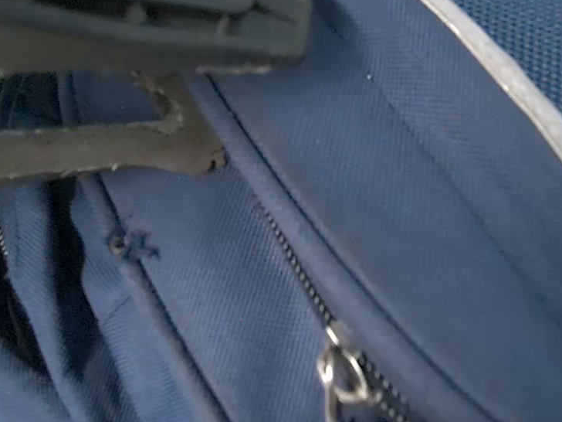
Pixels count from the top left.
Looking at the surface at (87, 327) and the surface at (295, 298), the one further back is the surface at (87, 327).
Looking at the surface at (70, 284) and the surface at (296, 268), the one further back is the surface at (70, 284).
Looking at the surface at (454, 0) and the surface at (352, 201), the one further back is the surface at (454, 0).
